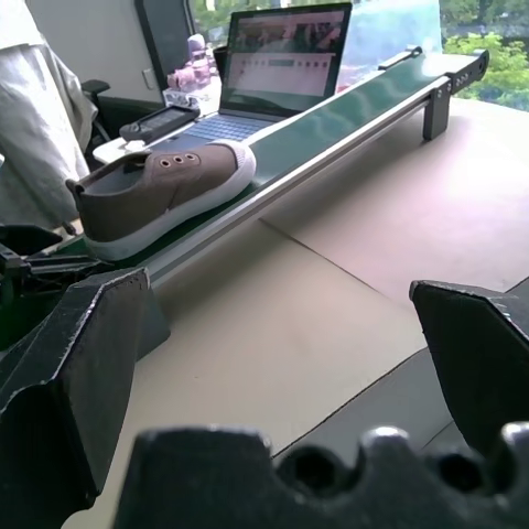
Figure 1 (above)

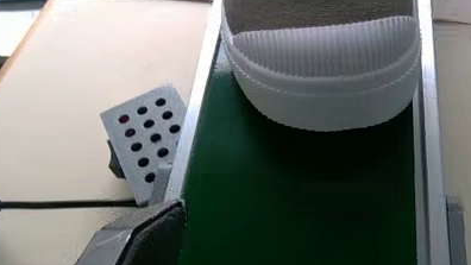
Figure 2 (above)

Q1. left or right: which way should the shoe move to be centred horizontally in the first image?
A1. Right.

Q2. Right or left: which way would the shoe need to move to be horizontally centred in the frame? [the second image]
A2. Left.

